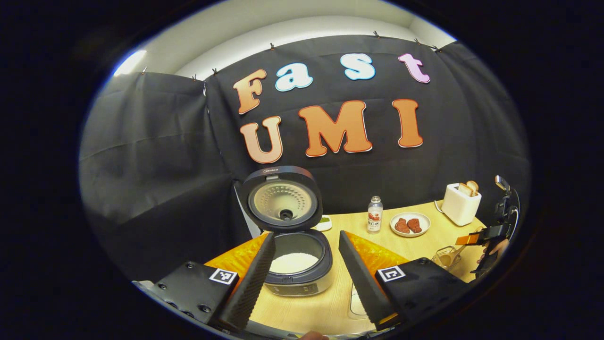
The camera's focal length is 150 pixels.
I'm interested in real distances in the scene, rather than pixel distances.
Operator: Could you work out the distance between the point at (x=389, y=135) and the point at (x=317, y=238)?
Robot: About 623 mm.
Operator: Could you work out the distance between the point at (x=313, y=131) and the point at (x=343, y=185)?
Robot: About 376 mm.
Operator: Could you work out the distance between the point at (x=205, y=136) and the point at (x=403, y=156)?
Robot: About 1280 mm.
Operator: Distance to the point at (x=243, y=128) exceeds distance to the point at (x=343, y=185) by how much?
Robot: About 142 mm.
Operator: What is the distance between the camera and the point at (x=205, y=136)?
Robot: About 926 mm.
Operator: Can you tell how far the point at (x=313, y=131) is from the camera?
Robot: About 794 mm.
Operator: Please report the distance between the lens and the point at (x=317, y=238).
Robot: About 422 mm.
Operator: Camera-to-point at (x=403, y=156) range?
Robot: About 636 mm.
